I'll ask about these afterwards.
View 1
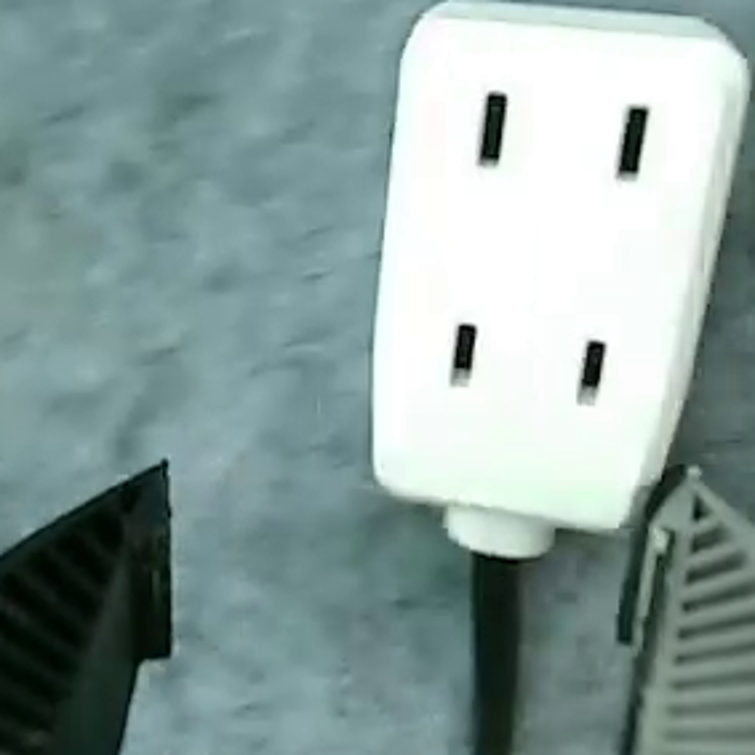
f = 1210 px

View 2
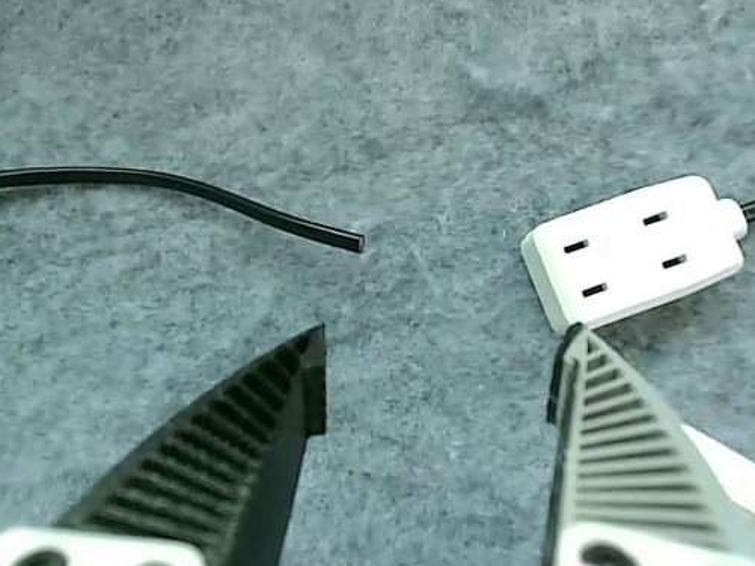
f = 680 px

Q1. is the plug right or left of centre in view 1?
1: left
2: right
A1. 2

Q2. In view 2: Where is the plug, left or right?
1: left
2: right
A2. 2

